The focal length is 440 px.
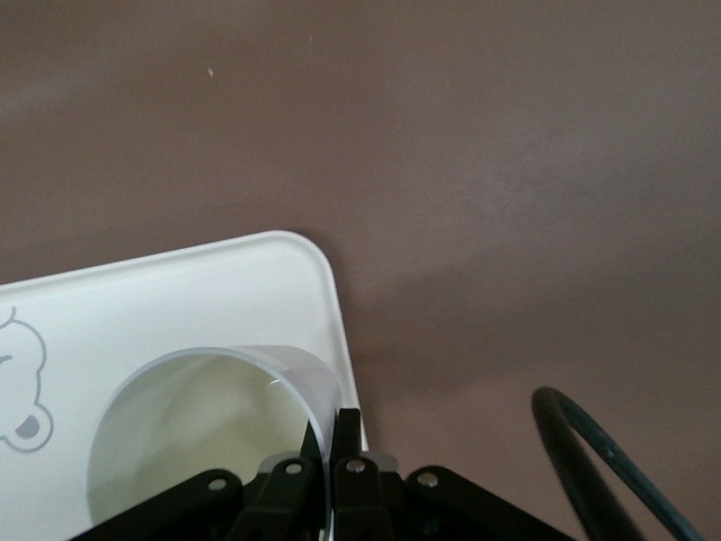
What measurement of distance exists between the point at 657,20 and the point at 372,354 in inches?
10.71

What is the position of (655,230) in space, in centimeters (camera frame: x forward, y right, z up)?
(27.0, 18.3, 2.6)

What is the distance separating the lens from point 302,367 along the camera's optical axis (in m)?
0.181

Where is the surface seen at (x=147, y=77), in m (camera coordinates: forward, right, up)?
(0.265, -0.133, 0.120)

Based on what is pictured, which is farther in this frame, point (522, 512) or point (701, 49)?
point (701, 49)

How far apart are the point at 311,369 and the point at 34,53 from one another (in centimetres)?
25.9

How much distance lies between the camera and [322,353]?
0.876 feet

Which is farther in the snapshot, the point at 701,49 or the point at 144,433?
the point at 701,49

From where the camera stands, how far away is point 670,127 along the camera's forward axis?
10.61 inches

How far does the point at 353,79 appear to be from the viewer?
0.267m

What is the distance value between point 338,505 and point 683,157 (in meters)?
0.296

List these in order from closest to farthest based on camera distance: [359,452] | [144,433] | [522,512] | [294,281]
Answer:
1. [522,512]
2. [359,452]
3. [144,433]
4. [294,281]

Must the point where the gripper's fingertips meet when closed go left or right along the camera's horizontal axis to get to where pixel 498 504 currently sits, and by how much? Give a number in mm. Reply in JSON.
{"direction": "right", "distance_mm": 42}

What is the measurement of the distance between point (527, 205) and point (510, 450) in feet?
0.503

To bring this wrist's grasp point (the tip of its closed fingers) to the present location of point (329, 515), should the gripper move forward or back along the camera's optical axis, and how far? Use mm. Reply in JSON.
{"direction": "back", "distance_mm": 36}

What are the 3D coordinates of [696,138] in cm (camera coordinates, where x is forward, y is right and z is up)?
(27.0, 20.8, 8.4)

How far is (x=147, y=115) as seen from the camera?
0.266m

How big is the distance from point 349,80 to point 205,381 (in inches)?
7.57

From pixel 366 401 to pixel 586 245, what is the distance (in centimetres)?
16.8

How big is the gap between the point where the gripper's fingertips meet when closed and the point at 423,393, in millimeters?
119

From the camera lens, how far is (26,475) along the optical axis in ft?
0.882

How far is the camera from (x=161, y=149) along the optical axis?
267mm

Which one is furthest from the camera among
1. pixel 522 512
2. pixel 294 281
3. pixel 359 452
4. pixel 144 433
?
pixel 294 281

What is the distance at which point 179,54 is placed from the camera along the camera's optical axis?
0.871ft

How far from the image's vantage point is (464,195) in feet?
0.883

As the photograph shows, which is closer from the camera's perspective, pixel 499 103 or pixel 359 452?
pixel 359 452

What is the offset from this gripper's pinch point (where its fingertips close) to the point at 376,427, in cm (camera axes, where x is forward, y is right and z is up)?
(10.7, 1.9, -3.7)
